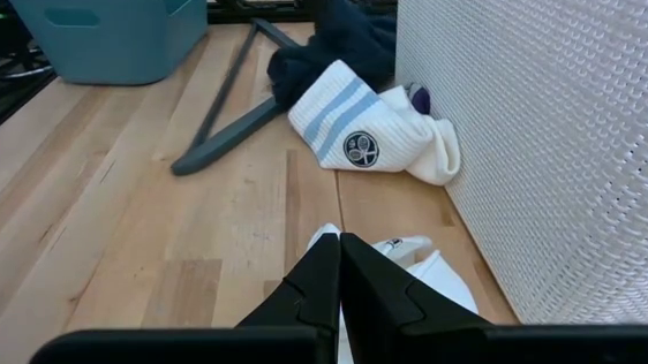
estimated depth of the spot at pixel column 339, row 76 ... 365 mm
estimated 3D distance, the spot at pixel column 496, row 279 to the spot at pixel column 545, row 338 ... 245 mm
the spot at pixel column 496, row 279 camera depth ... 255 mm
